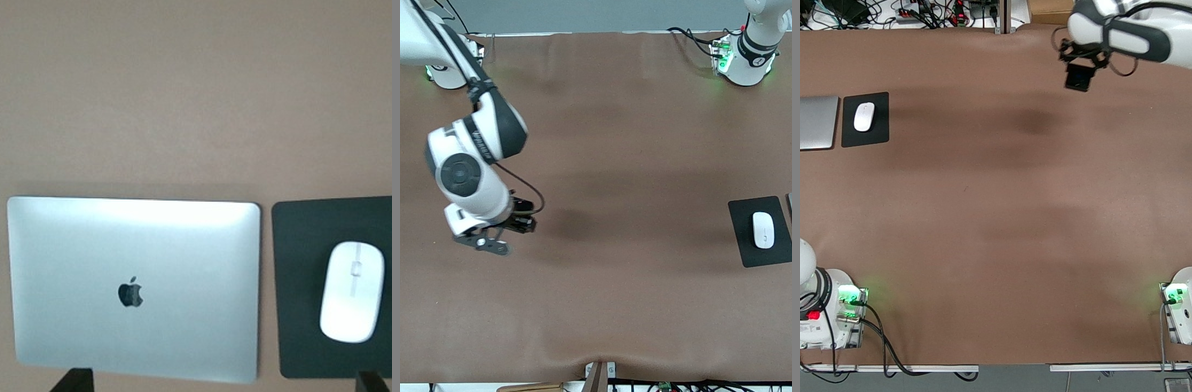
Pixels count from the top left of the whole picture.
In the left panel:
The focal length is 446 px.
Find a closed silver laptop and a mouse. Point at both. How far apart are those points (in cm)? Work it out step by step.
Closed silver laptop: at (135, 290), depth: about 52.2 cm
Mouse: at (352, 307), depth: about 48.3 cm
Offset in the image plane: about 24.6 cm
Depth offset = 52.2 - 48.3 = 3.9 cm
Total distance = sqrt(offset in the image plane^2 + depth offset^2) = sqrt(24.6^2 + 3.9^2) = 24.9 cm
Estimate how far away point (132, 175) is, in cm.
51.4
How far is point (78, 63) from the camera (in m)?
0.51
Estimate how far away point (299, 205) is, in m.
0.49
